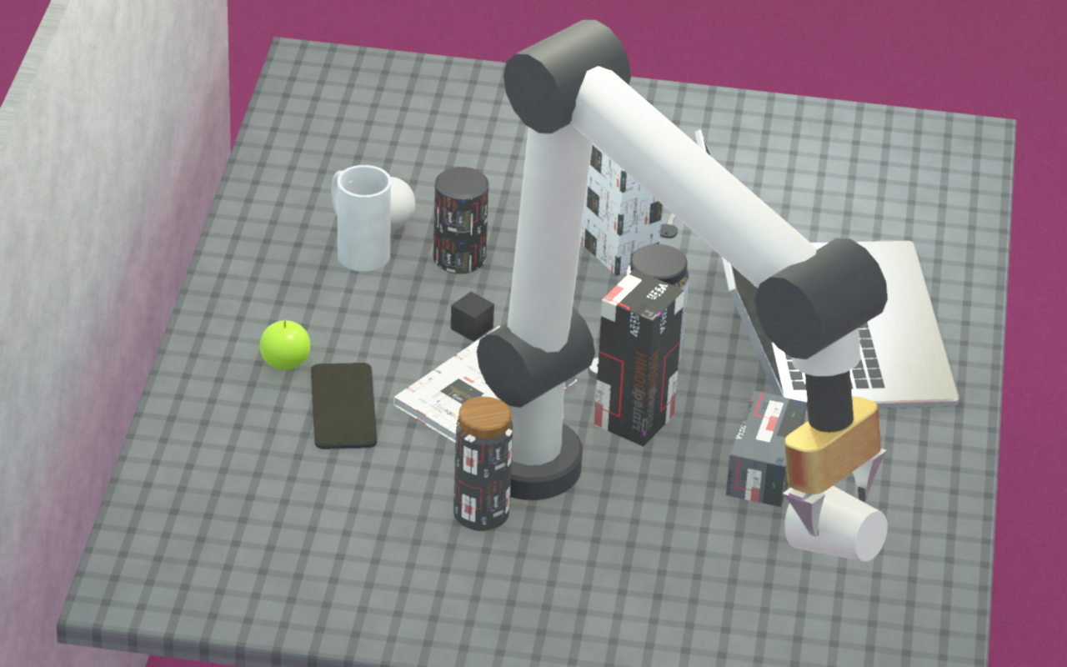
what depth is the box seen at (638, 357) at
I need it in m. Around 3.83m.
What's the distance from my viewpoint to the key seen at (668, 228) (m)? Around 4.23m.
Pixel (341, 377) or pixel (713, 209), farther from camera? Pixel (341, 377).
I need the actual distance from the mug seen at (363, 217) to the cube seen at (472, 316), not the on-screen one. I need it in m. Around 0.19m.
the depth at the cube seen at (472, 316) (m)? Around 4.03m.
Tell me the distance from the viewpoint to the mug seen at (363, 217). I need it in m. Around 4.10m.
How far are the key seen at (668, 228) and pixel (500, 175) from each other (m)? Around 0.24m.
